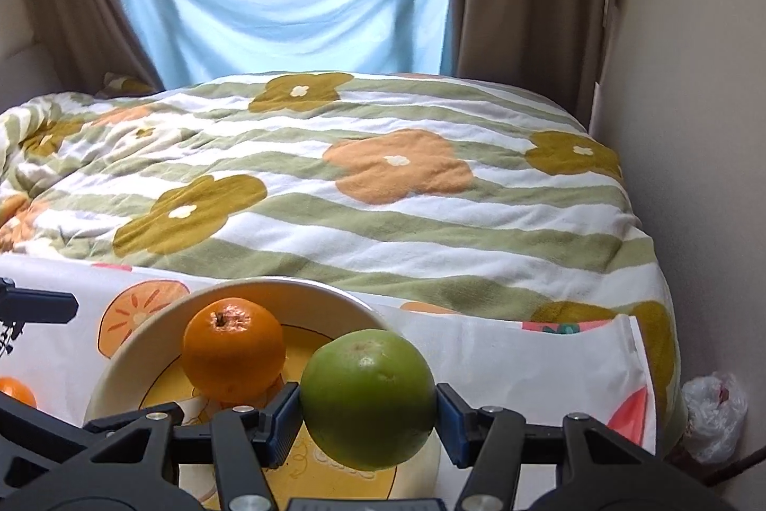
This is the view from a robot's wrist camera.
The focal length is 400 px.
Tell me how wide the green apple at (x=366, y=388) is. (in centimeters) 4.3 centimeters, roughly.
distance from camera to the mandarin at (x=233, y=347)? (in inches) Somewhere near 7.7 inches.
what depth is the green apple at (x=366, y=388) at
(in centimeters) Around 11.5 centimeters.
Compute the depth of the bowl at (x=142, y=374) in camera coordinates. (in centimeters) 22.2 centimeters.
